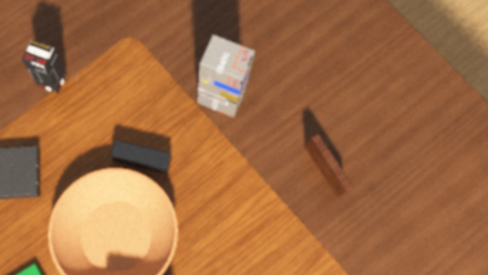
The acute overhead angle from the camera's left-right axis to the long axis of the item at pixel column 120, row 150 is 12°.
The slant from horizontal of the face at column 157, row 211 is 48°.
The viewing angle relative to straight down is 17°.
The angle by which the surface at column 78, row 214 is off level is 44°.
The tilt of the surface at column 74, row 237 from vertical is 47°.
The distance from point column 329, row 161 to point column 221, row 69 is 13 cm.
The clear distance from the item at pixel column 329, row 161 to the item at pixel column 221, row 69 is 7 cm.
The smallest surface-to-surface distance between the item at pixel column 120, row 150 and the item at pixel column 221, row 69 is 6 cm.
